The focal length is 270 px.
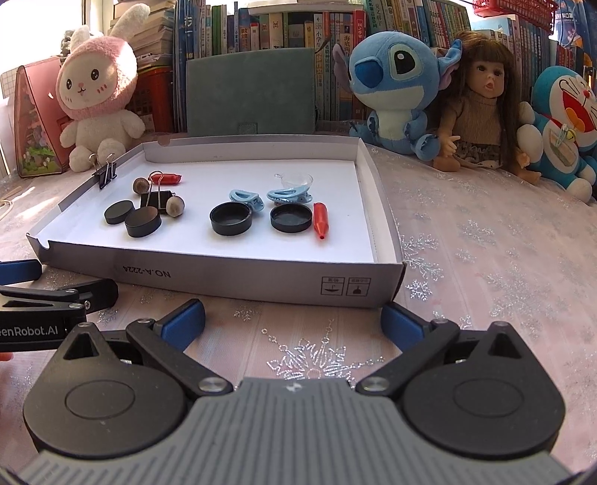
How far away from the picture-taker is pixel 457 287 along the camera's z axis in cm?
16.8

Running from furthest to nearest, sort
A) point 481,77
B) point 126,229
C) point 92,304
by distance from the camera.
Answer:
point 481,77
point 126,229
point 92,304

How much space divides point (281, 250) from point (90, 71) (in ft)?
1.387

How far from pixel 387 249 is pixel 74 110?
1.675 feet

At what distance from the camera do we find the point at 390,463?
33mm

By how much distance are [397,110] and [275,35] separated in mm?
266

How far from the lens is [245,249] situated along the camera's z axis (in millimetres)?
199

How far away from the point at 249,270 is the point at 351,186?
0.573 feet

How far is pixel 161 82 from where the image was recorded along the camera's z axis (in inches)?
16.38

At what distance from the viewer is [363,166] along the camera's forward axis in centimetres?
28.0

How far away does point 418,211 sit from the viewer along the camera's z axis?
0.809 ft

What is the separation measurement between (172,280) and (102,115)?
0.400 m

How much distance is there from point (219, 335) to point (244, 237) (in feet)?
0.285

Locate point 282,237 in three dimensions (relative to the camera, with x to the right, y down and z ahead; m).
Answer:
(-0.009, 0.000, 0.210)

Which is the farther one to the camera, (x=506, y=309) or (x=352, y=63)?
(x=352, y=63)

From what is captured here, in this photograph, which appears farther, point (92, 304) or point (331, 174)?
point (331, 174)

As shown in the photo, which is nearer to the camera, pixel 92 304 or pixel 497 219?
pixel 92 304

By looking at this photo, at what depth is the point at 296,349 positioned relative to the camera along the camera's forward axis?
136 millimetres

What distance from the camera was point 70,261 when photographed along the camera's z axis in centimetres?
16.1

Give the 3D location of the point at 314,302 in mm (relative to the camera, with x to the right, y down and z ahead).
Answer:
(11, 36, 154)

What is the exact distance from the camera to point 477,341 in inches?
2.84

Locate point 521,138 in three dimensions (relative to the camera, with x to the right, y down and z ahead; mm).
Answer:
(358, -158, 310)

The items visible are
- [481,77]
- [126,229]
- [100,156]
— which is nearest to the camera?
[126,229]
